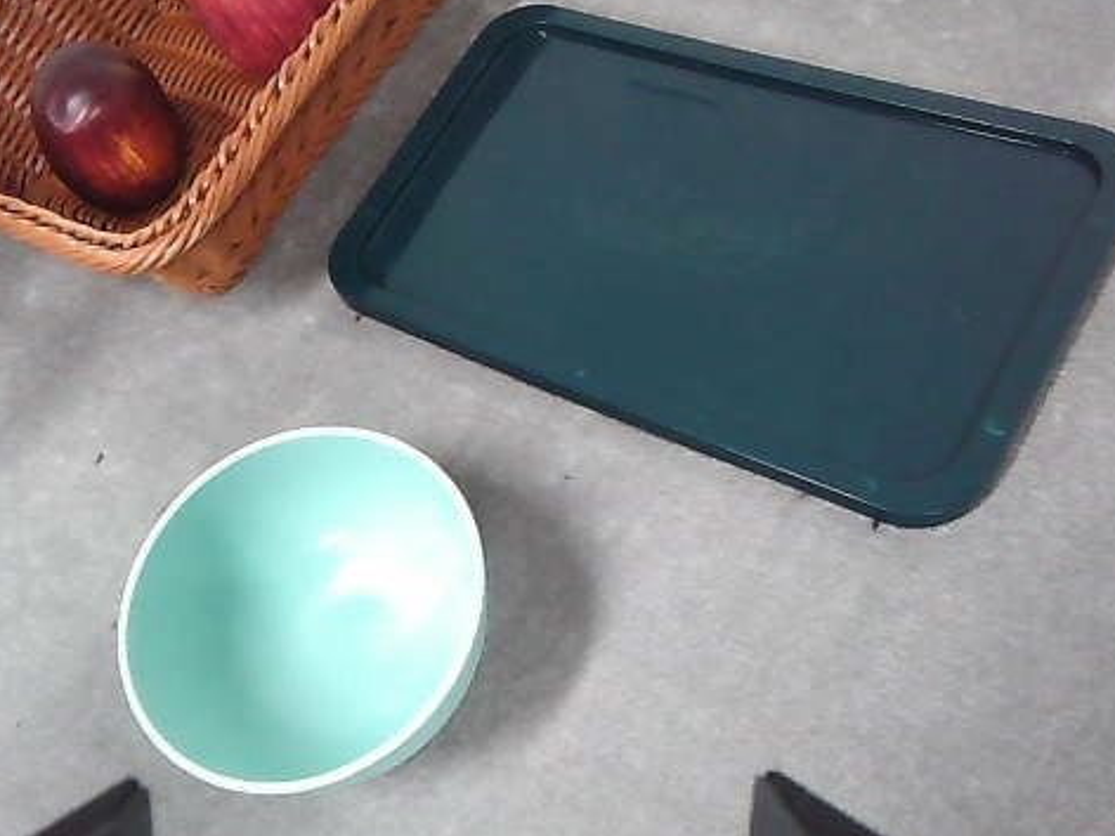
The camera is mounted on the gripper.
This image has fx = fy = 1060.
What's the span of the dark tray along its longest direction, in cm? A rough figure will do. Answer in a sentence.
At full length, the dark tray measures close to 27 centimeters.
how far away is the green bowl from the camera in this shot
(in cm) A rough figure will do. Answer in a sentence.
The green bowl is at a depth of 38 centimeters.
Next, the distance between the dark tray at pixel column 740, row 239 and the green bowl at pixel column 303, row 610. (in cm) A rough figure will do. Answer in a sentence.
Going straight from the dark tray to the green bowl covers 21 centimeters.
